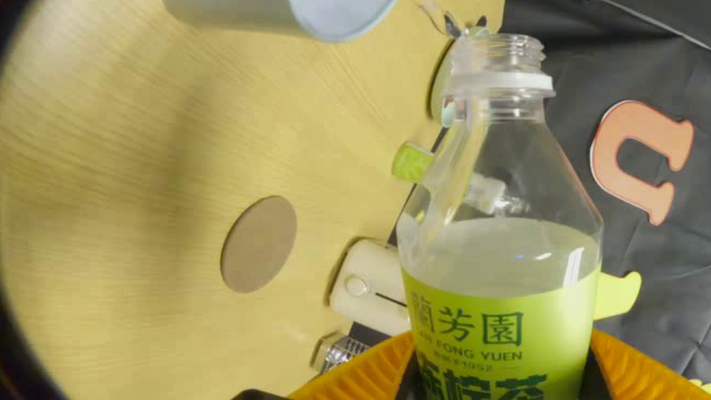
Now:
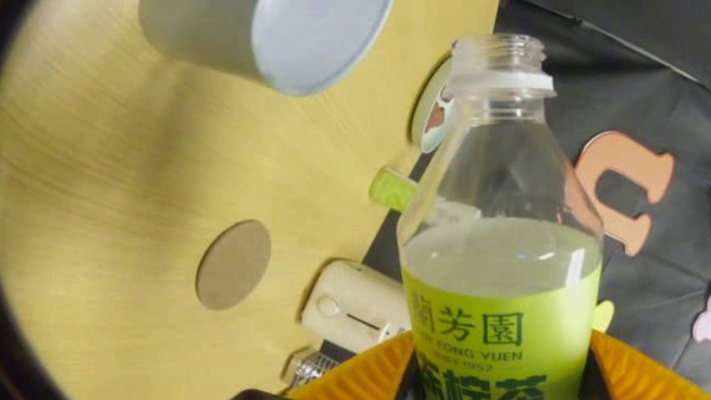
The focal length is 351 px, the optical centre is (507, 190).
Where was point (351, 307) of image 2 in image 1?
[380, 285]
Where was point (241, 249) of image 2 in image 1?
[267, 227]
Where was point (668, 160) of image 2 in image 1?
[687, 127]
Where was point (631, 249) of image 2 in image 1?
[655, 218]
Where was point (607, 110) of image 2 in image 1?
[623, 79]
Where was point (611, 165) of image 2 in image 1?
[631, 134]
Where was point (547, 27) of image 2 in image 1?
[557, 2]
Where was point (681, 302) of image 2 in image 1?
[708, 272]
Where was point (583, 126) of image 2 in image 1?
[600, 96]
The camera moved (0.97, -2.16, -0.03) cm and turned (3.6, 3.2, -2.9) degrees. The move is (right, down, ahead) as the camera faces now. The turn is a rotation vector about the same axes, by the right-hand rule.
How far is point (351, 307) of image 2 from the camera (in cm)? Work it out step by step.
Match in image 1: (380, 285)
Lens distortion: too large to triangulate
Estimated depth ~ 42.4 cm
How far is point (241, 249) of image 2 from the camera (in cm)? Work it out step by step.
Match in image 1: (267, 227)
Lens distortion: too large to triangulate
Estimated depth ~ 28.1 cm
